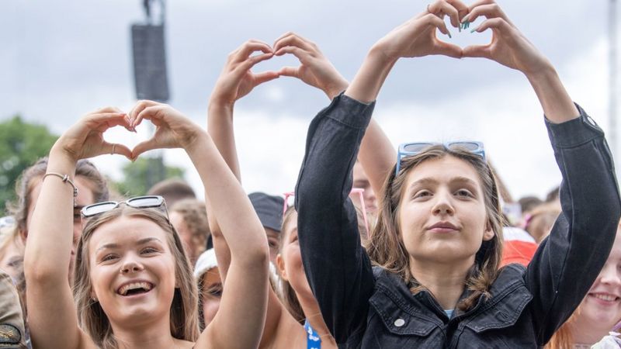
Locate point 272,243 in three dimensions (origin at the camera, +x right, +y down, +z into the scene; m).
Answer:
(-0.19, 0.35, 4.44)

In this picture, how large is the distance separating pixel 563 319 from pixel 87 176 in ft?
7.62

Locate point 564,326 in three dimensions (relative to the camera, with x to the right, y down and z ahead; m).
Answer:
(1.00, 0.60, 3.48)

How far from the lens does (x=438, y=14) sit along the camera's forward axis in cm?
276

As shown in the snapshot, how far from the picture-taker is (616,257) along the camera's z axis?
11.4 feet

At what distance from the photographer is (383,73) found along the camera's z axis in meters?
2.76

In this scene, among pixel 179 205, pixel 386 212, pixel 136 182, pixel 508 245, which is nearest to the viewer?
pixel 386 212

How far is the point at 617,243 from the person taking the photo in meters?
3.46

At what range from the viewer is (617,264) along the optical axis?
11.4 feet

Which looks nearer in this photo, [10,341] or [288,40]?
[10,341]

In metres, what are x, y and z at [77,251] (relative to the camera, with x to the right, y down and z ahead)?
(-0.88, 0.29, 3.32)

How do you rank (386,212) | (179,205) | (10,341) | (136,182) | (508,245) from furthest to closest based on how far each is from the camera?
(136,182) → (179,205) → (508,245) → (386,212) → (10,341)

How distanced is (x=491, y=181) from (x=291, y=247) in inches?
34.8

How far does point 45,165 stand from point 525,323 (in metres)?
2.44

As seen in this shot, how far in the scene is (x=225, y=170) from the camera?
117 inches

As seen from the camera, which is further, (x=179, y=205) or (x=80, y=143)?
(x=179, y=205)

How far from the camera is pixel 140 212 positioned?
10.7ft

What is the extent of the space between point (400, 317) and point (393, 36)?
88 cm

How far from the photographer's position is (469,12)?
2754mm

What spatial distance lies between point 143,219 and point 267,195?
4.86ft

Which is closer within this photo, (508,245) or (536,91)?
(536,91)

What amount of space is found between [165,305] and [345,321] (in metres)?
0.67

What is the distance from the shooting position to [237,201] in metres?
2.94
